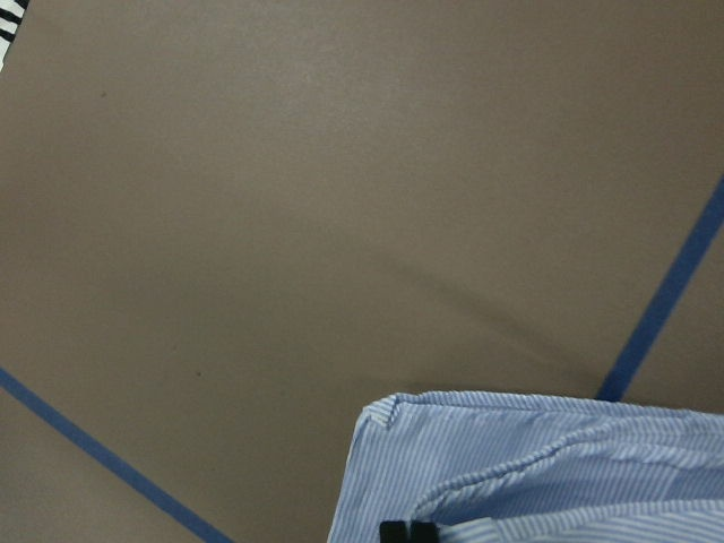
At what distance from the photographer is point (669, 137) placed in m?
0.238

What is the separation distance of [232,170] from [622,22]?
20.9cm

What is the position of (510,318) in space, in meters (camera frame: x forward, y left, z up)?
(0.248, -0.070, -0.023)

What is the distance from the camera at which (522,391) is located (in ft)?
0.799

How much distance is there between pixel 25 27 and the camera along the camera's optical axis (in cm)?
32.8

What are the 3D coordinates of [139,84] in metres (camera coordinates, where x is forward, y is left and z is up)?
(0.307, 0.131, 0.109)

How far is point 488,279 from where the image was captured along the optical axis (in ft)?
0.830

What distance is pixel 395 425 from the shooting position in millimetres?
242

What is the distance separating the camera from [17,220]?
32.5 cm

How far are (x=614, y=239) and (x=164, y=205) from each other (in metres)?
0.239

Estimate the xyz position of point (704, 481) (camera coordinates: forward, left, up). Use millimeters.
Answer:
(219, -143, -89)

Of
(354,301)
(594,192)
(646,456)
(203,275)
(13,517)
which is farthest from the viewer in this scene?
(13,517)

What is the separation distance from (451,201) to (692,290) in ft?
0.372

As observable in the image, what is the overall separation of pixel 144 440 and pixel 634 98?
31.3 centimetres

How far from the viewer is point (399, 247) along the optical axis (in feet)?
0.868

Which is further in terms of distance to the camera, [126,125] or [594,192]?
[126,125]

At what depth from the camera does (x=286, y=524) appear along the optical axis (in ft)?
0.899

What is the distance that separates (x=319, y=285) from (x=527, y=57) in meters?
0.153

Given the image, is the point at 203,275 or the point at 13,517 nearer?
the point at 203,275

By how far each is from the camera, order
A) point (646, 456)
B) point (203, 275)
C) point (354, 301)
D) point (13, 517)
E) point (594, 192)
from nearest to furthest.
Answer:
point (646, 456), point (594, 192), point (354, 301), point (203, 275), point (13, 517)

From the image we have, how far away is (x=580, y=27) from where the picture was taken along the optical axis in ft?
0.817

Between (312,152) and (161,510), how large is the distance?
21.8 cm

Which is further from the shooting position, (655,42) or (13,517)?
(13,517)
